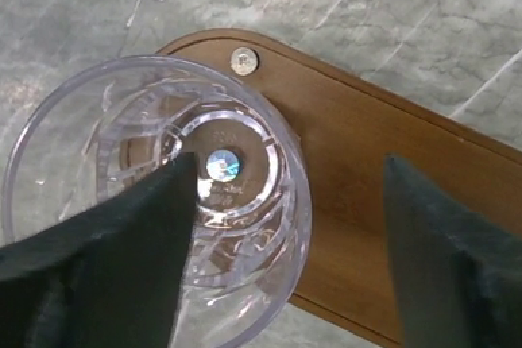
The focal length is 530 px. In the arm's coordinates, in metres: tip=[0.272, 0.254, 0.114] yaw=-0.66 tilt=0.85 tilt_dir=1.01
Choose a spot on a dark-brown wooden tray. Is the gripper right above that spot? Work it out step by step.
Dark-brown wooden tray: at (348, 123)
Going straight down, the gripper lands at: (316, 139)
Gap right in the picture ~ 0.014 m
Gap up in the picture ~ 0.007 m
Picture right, in the arm's axes = (cos(yaw), sin(yaw)) = (cos(-0.66), sin(-0.66)) = (0.790, -0.613)
Picture up, in the arm's axes = (-sin(yaw), cos(yaw)) = (0.613, 0.790)
Move = gap right * picture right + gap up * picture up = 0.014 * (0.790, -0.613) + 0.007 * (0.613, 0.790) = (0.015, -0.003) m
Goal = tip + move = (0.272, 0.254) + (0.015, -0.003) = (0.287, 0.251) m
Distance to move = sqrt(0.015**2 + (-0.003)**2) = 0.015 m
Lined up (within 0.02 m)? 0.015 < 0.02, so yes
